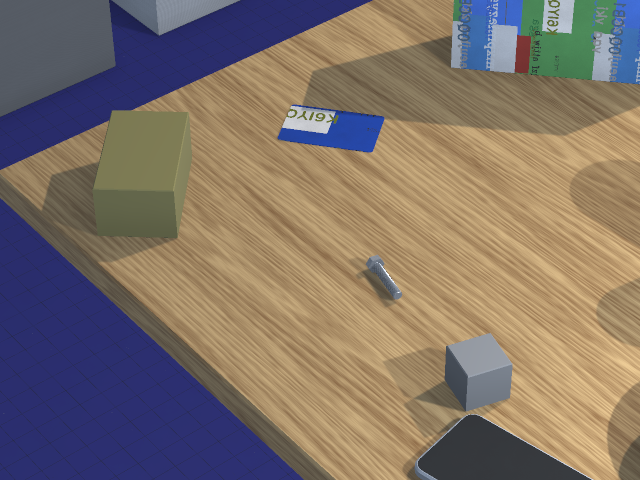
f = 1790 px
the bolt located at (383, 275) distance from lens: 1.43 m.
depth reading for pixel (543, 223): 1.49 m.
the block located at (478, 372) distance from lens: 1.30 m.
